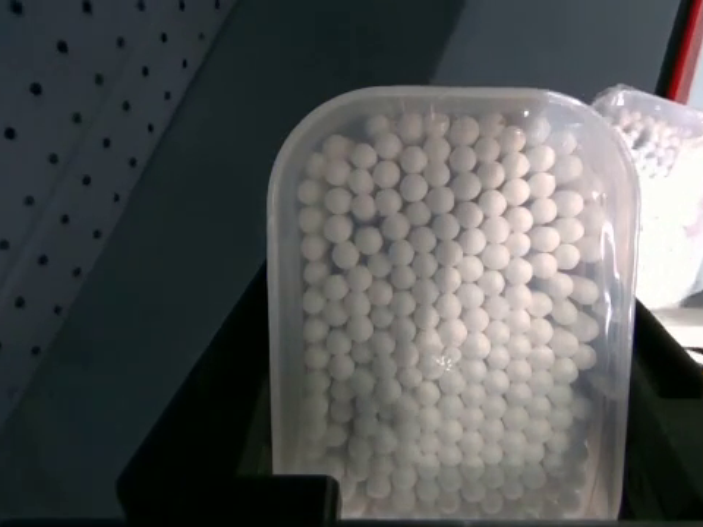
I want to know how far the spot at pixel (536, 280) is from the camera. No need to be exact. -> ~10cm.
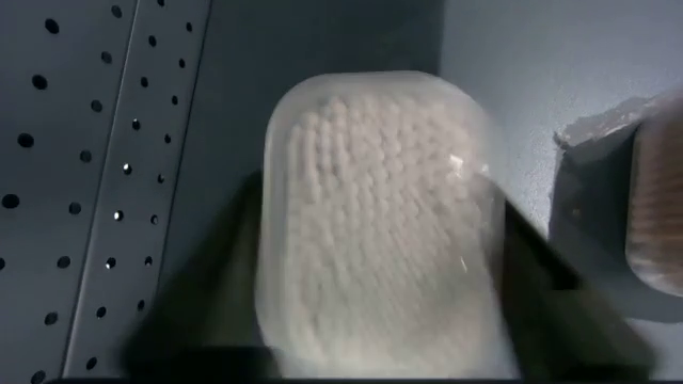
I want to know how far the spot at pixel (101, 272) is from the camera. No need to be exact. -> ~18cm.
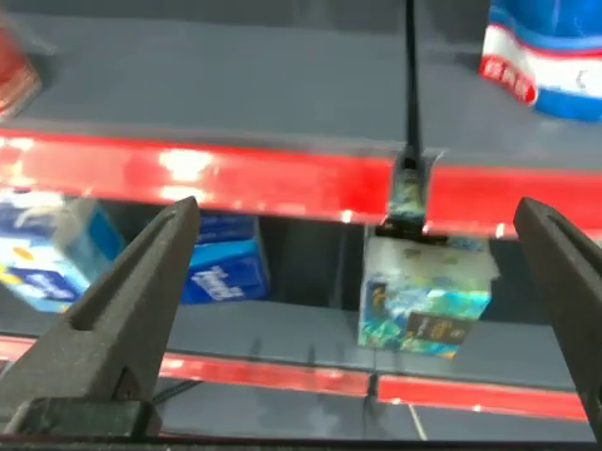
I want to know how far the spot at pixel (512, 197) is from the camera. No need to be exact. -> ~24cm.
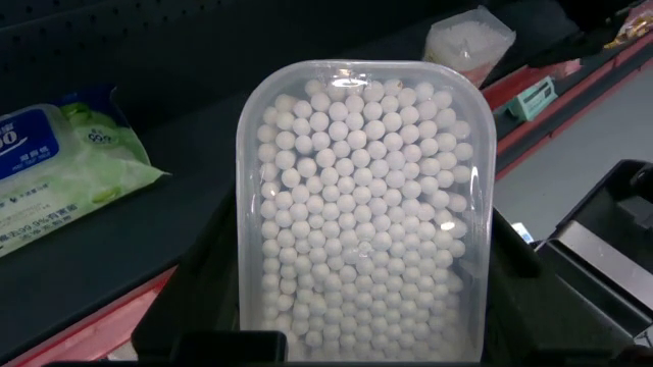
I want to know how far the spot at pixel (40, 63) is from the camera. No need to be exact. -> ~37cm.
